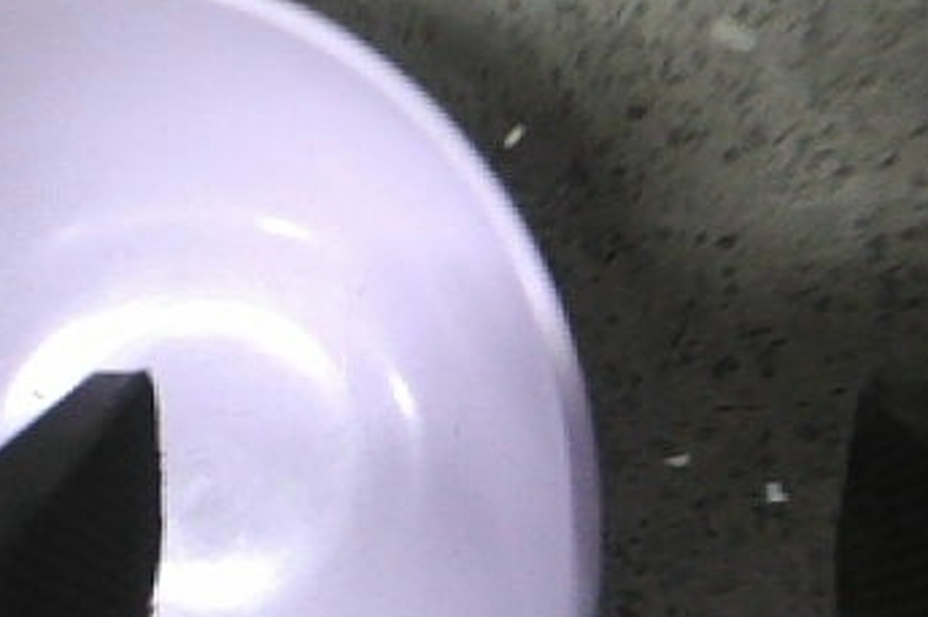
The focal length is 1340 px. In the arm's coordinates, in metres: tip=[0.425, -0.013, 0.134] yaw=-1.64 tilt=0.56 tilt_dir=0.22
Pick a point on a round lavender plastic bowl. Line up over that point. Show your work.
Round lavender plastic bowl: at (41, 176)
Where the gripper would land: (545, 458)
Gap right in the image: about -0.078 m
Gap up in the image: about 0.036 m
Image right, in the arm's axes = (cos(yaw), sin(yaw)) = (cos(-1.64), sin(-1.64)) = (-0.069, -0.998)
Image up, in the arm's axes = (-sin(yaw), cos(yaw)) = (0.998, -0.069)
Move = gap right * image right + gap up * image up = -0.078 * (-0.069, -0.998) + 0.036 * (0.998, -0.069) = (0.041, 0.075) m
Target = tip + move = (0.425, -0.013) + (0.041, 0.075) = (0.466, 0.062) m
Length of the move = sqrt(0.041^2 + 0.075^2) = 0.085 m
Lined up already (within 0.02 m)? 0.085 >= 0.02, so no
